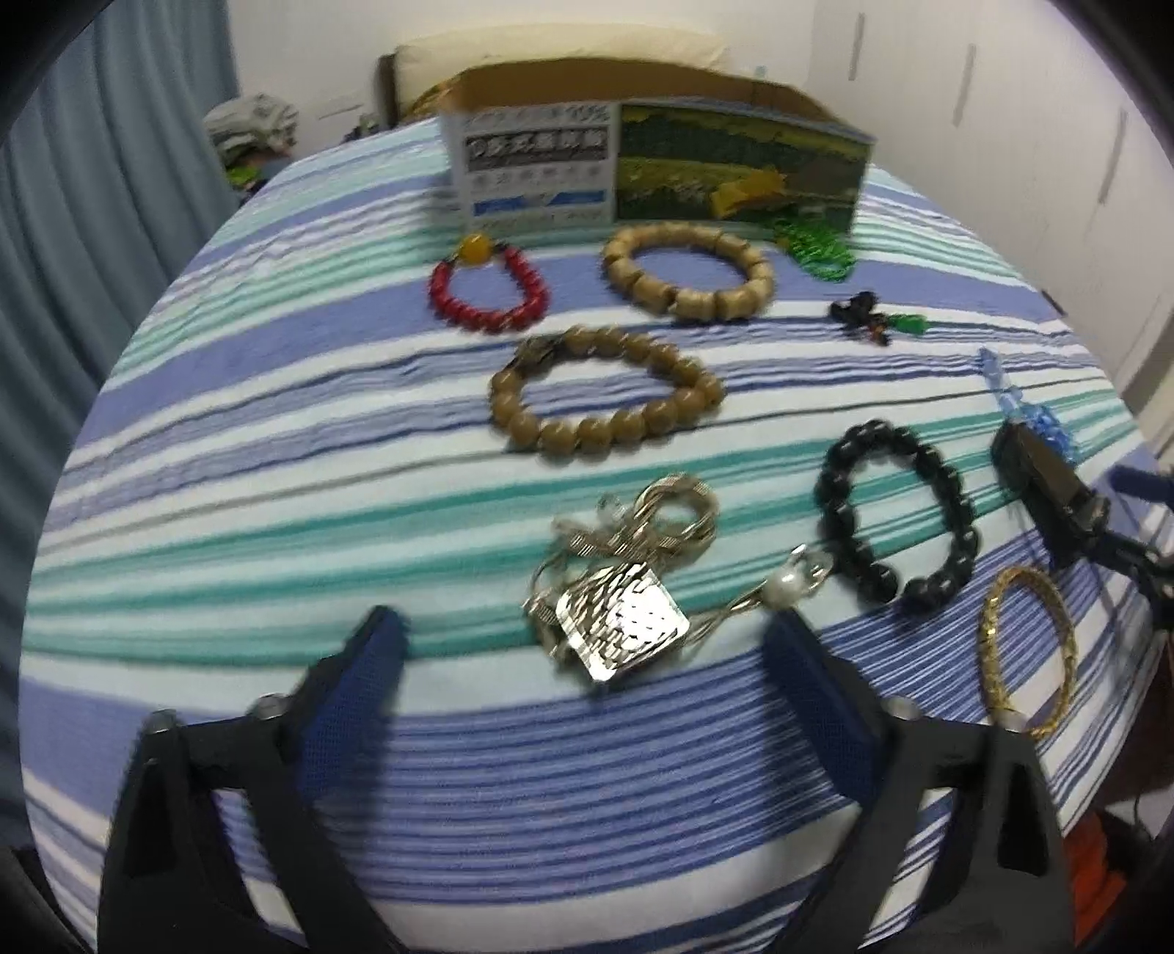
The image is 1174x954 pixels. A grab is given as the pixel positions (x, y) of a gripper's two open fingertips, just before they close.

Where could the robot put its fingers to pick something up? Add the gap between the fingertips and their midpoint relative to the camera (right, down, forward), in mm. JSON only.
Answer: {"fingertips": [[524, 662], [697, 574]], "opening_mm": 52, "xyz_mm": [8, 34, 113]}

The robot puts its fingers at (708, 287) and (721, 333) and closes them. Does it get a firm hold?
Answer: Yes

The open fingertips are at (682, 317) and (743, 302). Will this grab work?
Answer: No

